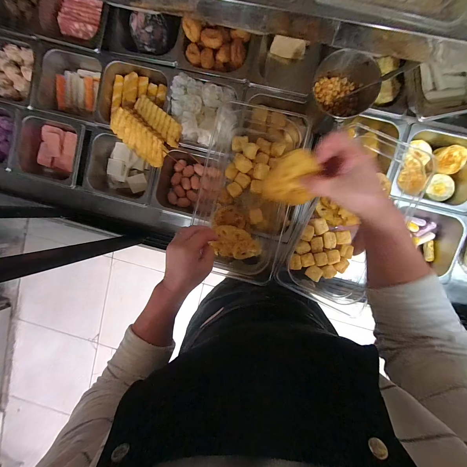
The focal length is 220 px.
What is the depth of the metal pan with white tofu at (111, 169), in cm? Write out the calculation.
Edge pixels: (87, 156), (155, 176)
Real size ≈ 17.9 cm
Size in the image = sqrt((155 - 87)^2 + (176 - 156)^2) = 71 px
Depth = focal length * real size / size in the image = 220 * 17.9 / 71 = 55.5 cm
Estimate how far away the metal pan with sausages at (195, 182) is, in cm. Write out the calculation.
Edge pixels: (158, 175), (220, 194)
Real size ≈ 15.7 cm
Size in the image = sqrt((220 - 158)^2 + (194 - 175)^2) = 65 px
Depth = focal length * real size / size in the image = 220 * 15.7 / 65 = 53.1 cm
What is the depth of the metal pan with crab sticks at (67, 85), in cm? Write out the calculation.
Edge pixels: (76, 52), (63, 112)
Real size ≈ 15.3 cm
Size in the image = sqrt((76 - 63)^2 + (112 - 52)^2) = 61 px
Depth = focal length * real size / size in the image = 220 * 15.3 / 61 = 55.2 cm
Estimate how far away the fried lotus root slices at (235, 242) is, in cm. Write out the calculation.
Edge pixels: (211, 242), (261, 252)
Real size ≈ 11.3 cm
Size in the image = sqrt((261 - 211)^2 + (252 - 242)^2) = 51 px
Depth = focal length * real size / size in the image = 220 * 11.3 / 51 = 48.7 cm
